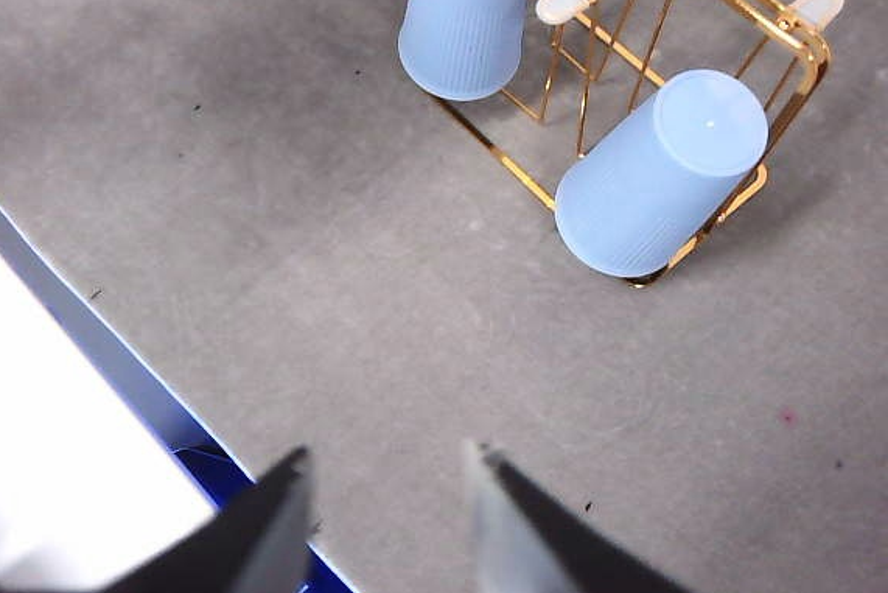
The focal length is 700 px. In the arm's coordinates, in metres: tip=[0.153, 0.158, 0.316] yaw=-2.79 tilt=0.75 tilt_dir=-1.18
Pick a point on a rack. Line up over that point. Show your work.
Rack: at (787, 36)
Going straight down, the gripper lands at: (419, 575)
Offset right in the image ≈ 0.169 m
Offset up in the image ≈ 0.226 m
Image right, in the arm's axes = (cos(yaw), sin(yaw)) = (cos(-2.79), sin(-2.79)) = (-0.939, -0.344)
Image up, in the arm's axes = (-sin(yaw), cos(yaw)) = (0.344, -0.939)
Move = offset right × image right + offset up × image up = 0.169 × (-0.939, -0.344) + 0.226 × (0.344, -0.939) = (-0.081, -0.270) m
Goal = tip + move = (0.153, 0.158) + (-0.081, -0.270) = (0.072, -0.112) m
Distance to move = √((-0.081)² + (-0.270)²) = 0.282 m
Already lined up (within 0.02 m)? 0.282 ≥ 0.02, so no
